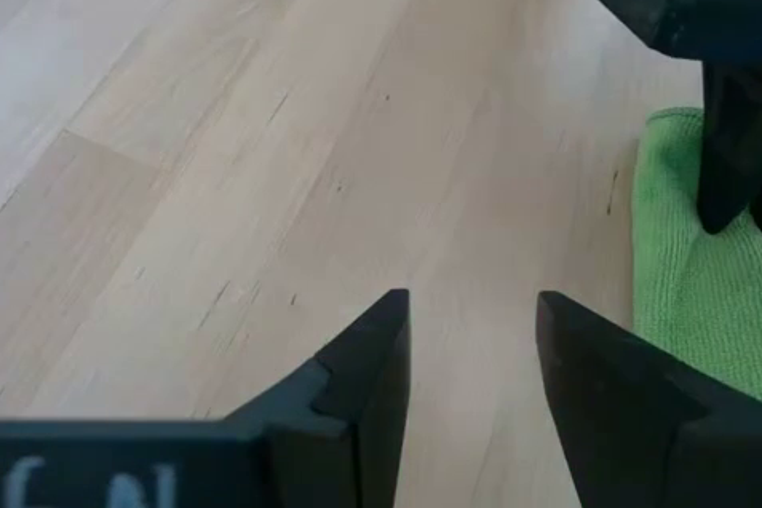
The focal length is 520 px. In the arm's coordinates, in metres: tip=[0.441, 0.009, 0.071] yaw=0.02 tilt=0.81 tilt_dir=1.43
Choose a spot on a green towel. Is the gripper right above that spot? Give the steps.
Green towel: at (761, 307)
Going straight down, the gripper lands at: (407, 381)
Error right in the picture: about 0.139 m
Error up in the picture: about 0.030 m
Picture right, in the arm's axes = (cos(yaw), sin(yaw)) = (cos(0.02), sin(0.02)) = (1.000, 0.020)
Picture up, in the arm's axes = (-sin(yaw), cos(yaw)) = (-0.020, 1.000)
Move = error right * picture right + error up * picture up = 0.139 * (1.000, 0.020) + 0.030 * (-0.020, 1.000) = (0.138, 0.033) m
New position = tip + move = (0.441, 0.009) + (0.138, 0.033) = (0.579, 0.042) m
Distance to move = sqrt(0.138^2 + 0.033^2) = 0.142 m
Lined up (within 0.02 m)? 0.142 >= 0.02, so no
